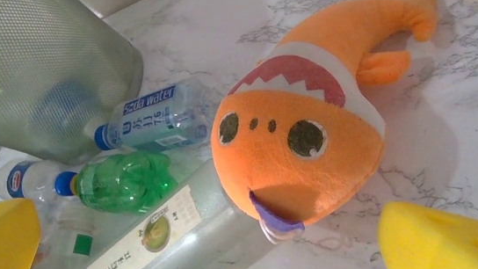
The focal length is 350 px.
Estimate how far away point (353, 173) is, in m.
0.203
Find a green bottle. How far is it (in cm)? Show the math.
Pixel: (129, 183)
Opposite edges: (111, 156), (120, 212)
Size in the image = sqrt((120 - 111)^2 + (212 - 156)^2) = 57 px
Physical size ≈ 5.7 cm
Depth = focal length * physical size / size in the image = 350 * 5.7 / 57 = 35.0 cm
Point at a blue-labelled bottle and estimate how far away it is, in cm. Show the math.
Pixel: (170, 118)
Opposite edges: (147, 94), (168, 148)
Size in the image = sqrt((168 - 147)^2 + (148 - 94)^2) = 58 px
Physical size ≈ 6.1 cm
Depth = focal length * physical size / size in the image = 350 * 6.1 / 58 = 36.8 cm
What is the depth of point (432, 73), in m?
0.262
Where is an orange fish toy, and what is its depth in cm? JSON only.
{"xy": [297, 140], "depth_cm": 20.7}
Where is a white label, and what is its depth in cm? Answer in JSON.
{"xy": [174, 219], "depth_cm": 26.9}
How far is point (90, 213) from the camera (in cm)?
38.5
